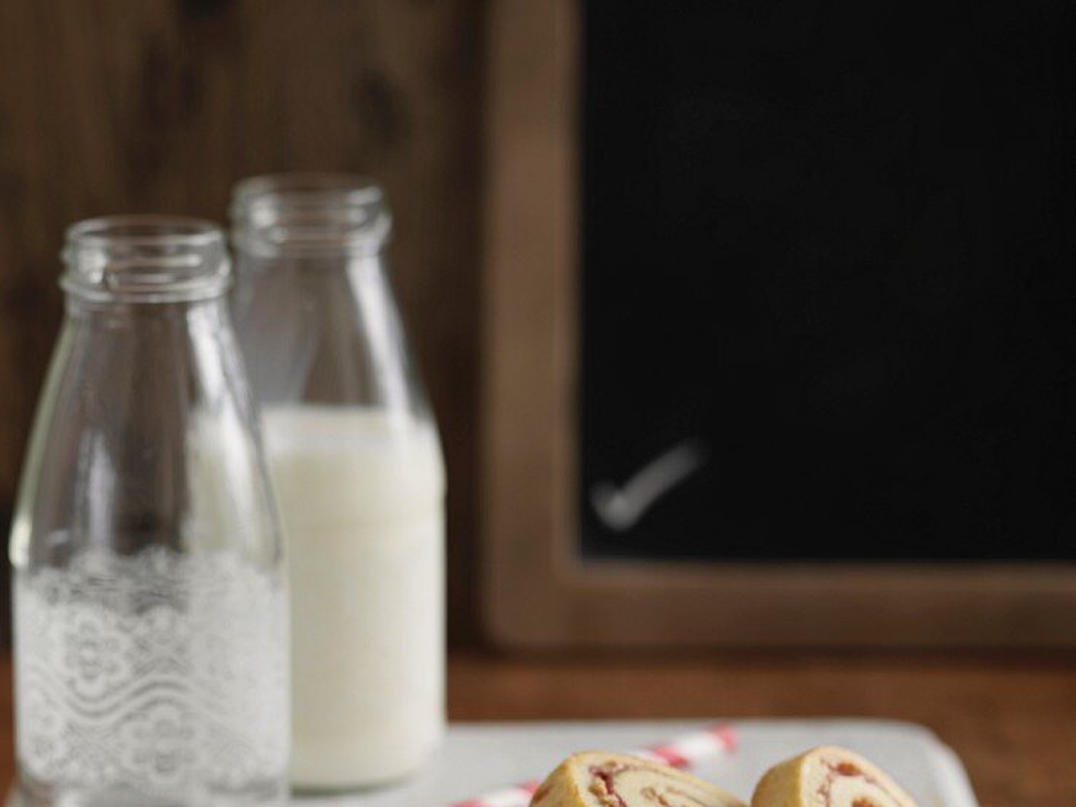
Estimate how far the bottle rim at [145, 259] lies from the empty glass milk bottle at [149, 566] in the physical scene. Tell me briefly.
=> 2.7 in or so.
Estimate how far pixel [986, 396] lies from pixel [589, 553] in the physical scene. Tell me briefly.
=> 4.7 in or so.
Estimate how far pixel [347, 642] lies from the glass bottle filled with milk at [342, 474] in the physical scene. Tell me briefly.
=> 1.6 in or so.
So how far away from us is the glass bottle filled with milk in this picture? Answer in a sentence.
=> It's 30.3 in away.
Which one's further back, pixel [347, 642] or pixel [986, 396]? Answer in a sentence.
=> The more distant is pixel [986, 396].
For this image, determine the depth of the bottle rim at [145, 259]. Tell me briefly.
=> 28.2 in or so.
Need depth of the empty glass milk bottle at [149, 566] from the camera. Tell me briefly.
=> Depth: 28.9 in.
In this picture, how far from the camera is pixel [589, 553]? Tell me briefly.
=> Approximately 37.3 in.
